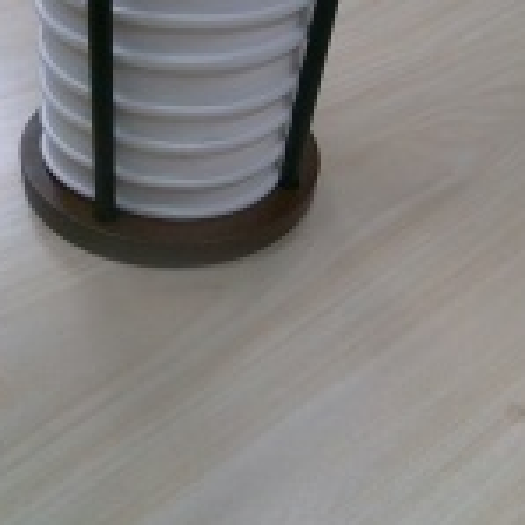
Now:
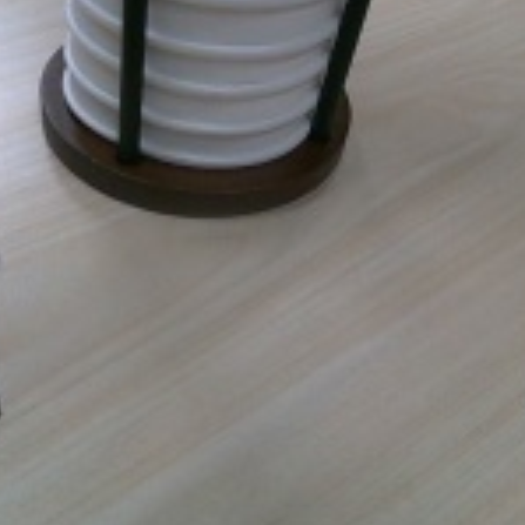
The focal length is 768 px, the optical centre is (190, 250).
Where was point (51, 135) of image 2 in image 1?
[31, 195]
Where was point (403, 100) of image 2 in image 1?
[373, 142]
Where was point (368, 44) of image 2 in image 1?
[335, 90]
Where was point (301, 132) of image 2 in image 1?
[270, 180]
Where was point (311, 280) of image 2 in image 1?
[286, 324]
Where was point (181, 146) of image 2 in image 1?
[155, 200]
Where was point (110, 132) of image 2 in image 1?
[87, 190]
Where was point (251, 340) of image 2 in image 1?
[228, 385]
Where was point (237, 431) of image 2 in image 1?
[215, 476]
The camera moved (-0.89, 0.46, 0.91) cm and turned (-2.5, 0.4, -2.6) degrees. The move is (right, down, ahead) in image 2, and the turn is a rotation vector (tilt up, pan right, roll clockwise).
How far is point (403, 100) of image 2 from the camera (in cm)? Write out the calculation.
Match in image 1: (373, 142)
Lens distortion: small
Corrected for the turn = (373, 142) rotated by (2.5, -0.4, 2.6) degrees = (374, 116)
Disparity in x = 374 − 403 = -29 px
Pixels from centre = 374 − 190 = 184 px
Depth = (focal length × move right − pixels from centre × move ahead) ÷ disparity = (768 × (-0.89) − 184 × 0.91) ÷ (-29) = (-683.52 − 167.44) ÷ (-29) = -850.96 ÷ (-29) = 29.3 cm
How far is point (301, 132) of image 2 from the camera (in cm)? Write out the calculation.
Match in image 1: (270, 180)
Lens distortion: small
Corrected for the turn = (270, 180) rotated by (2.5, -0.4, 2.6) degrees = (269, 150)
Disparity in x = 269 − 301 = -32 px
Pixels from centre = 269 − 190 = 79 px
Depth = (focal length × move right − pixels from centre × move ahead) ÷ disparity = (768 × (-0.89) − 79 × 0.91) ÷ (-32) = (-683.52 − 71.89) ÷ (-32) = -755.41 ÷ (-32) = 23.6 cm
